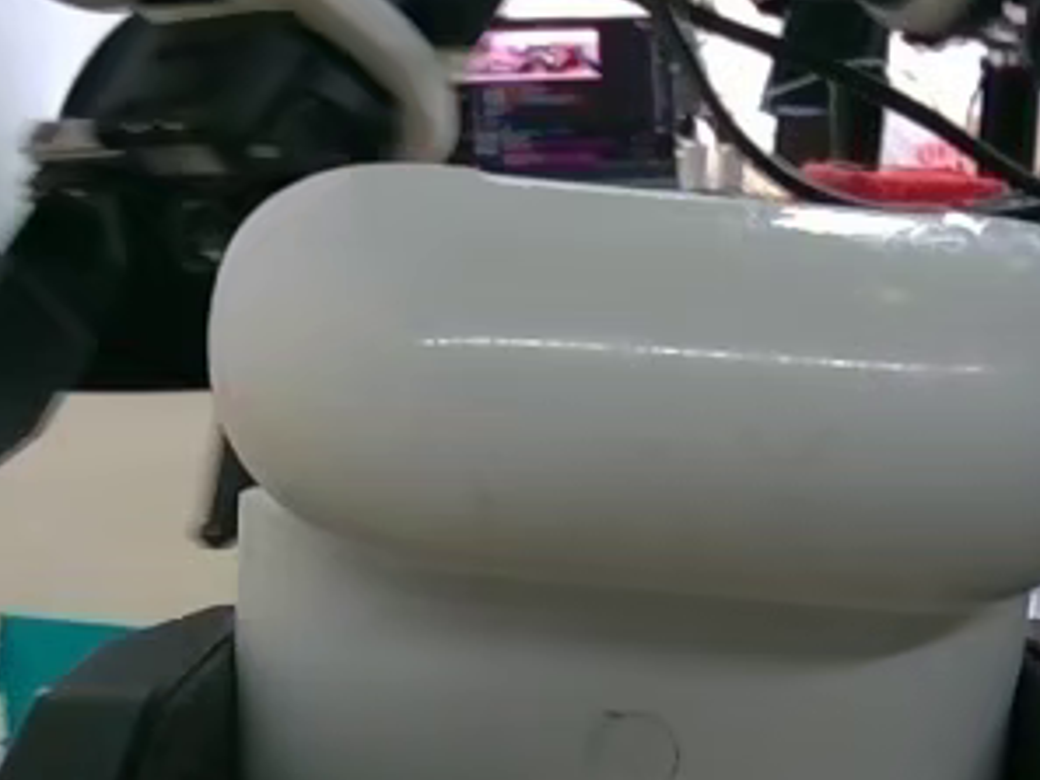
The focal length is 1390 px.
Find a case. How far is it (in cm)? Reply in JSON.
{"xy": [674, 599], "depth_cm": 8.3}
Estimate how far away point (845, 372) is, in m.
0.074
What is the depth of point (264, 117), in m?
0.253
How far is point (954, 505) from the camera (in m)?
0.075
